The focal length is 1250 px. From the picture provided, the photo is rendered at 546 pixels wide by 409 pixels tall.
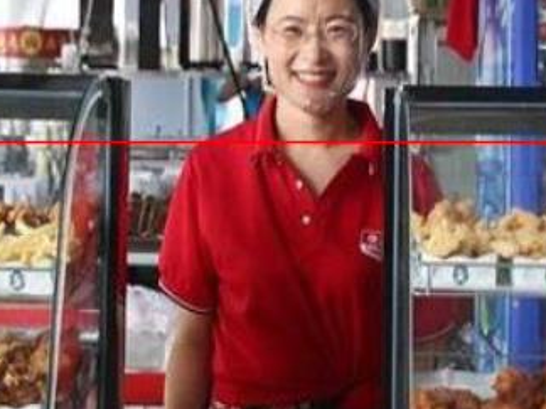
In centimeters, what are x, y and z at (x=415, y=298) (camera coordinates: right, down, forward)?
(17, 11, 152)

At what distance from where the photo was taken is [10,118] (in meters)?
1.78

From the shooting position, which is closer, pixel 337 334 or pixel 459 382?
pixel 459 382

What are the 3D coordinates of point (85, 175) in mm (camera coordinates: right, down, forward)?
(-251, -39, 1679)

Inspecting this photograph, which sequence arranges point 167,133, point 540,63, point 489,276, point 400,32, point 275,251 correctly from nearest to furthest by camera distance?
1. point 489,276
2. point 275,251
3. point 540,63
4. point 167,133
5. point 400,32

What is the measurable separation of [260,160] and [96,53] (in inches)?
129

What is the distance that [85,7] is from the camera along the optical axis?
5.28 meters

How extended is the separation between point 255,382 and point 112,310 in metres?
0.35

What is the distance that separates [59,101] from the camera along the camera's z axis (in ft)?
5.53

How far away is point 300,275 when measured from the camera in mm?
1980

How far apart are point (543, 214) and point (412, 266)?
9.4 inches

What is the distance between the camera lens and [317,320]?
1.99m

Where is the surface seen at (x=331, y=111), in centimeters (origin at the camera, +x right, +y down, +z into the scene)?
(9, -15, 197)

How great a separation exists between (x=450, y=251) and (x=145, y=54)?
13.5 feet

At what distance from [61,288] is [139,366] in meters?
2.18

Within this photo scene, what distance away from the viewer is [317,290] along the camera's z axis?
198cm

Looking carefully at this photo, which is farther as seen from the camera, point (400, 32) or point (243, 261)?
point (400, 32)

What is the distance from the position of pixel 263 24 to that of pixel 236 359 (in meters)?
0.55

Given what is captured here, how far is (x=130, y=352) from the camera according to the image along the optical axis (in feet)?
12.5

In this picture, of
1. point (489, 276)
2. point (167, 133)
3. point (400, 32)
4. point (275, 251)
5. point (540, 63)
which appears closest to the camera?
point (489, 276)

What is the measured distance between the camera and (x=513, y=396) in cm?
157

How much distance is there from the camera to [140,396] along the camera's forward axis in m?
3.48

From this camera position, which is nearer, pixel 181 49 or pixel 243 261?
pixel 243 261
